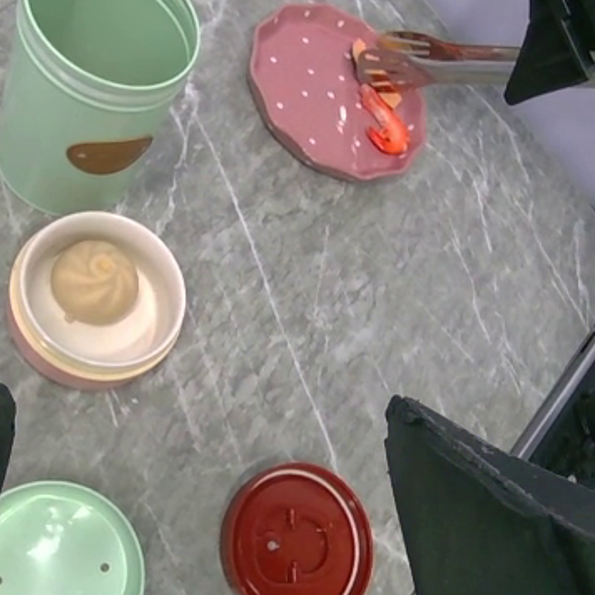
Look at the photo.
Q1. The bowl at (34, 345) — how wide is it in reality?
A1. 117 mm

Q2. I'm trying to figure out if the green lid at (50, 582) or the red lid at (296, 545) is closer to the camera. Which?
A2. the green lid

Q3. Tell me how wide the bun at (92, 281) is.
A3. 58 mm

